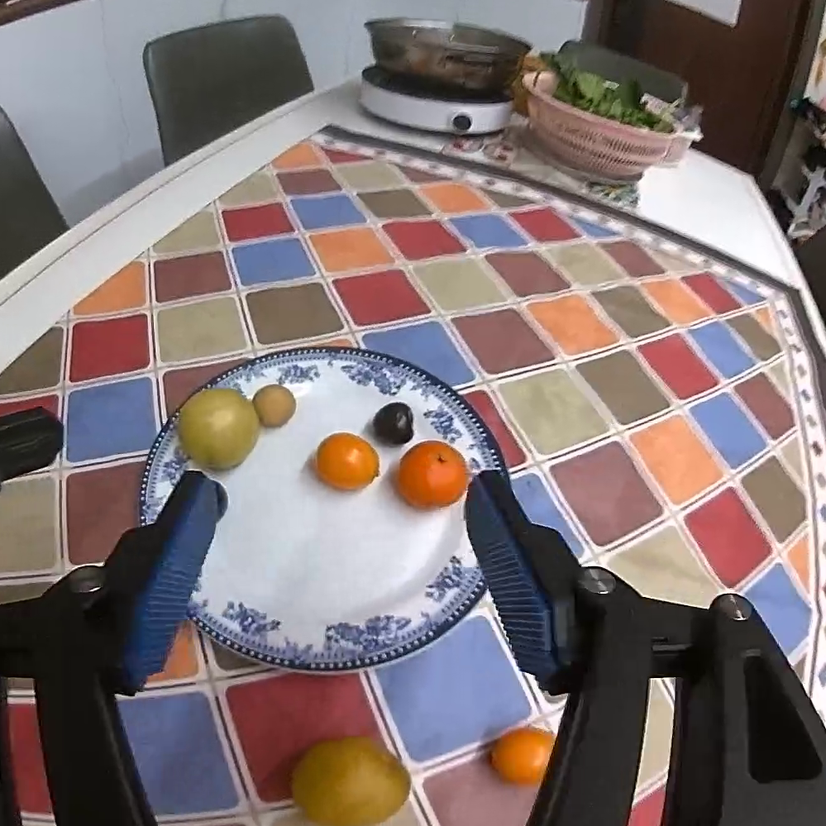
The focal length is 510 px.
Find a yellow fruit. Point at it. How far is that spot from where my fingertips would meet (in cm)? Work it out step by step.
Where the fingertips would meet: pixel (345, 484), depth ≈ 12.9 cm
Yellow fruit: pixel (216, 424), depth ≈ 28.0 cm
Forward = object depth - fingertip depth = 28.0 - 12.9 = 15.1 cm
Right of the fingertips ≈ -7.2 cm
Down from the fingertips ≈ 0.9 cm
Total distance = sqrt(forward^2 + right^2 + down^2) = sqrt(15.1^2 + (-7.2)^2 + 0.9^2) = 16.8 cm
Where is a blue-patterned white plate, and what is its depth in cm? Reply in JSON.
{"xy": [317, 577], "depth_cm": 25.5}
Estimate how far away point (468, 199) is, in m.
0.565
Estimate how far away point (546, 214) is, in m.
0.552
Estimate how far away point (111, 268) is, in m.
0.452
